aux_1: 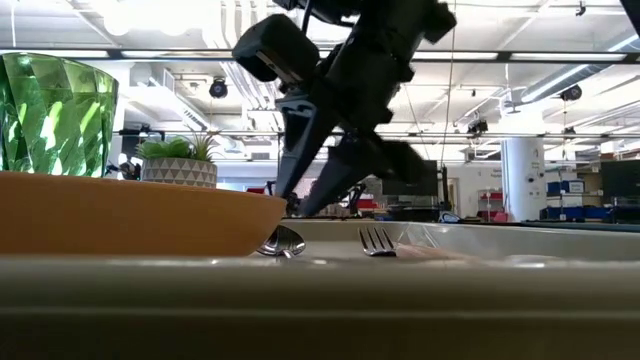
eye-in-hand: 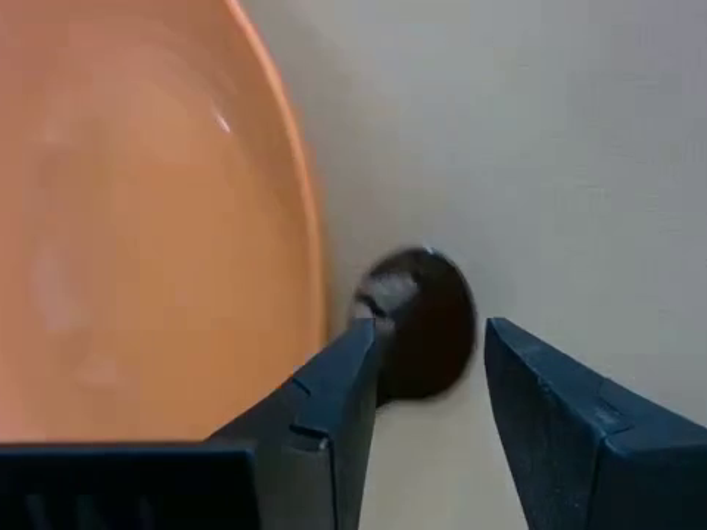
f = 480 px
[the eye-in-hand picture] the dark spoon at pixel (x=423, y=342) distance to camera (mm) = 135
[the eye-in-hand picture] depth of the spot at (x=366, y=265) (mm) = 152
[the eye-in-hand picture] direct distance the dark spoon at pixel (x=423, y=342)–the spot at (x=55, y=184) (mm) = 171
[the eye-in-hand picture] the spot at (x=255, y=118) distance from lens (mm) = 152
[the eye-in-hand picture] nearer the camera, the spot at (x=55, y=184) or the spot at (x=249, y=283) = spot at (x=249, y=283)
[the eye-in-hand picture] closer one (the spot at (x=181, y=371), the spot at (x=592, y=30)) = spot at (x=592, y=30)
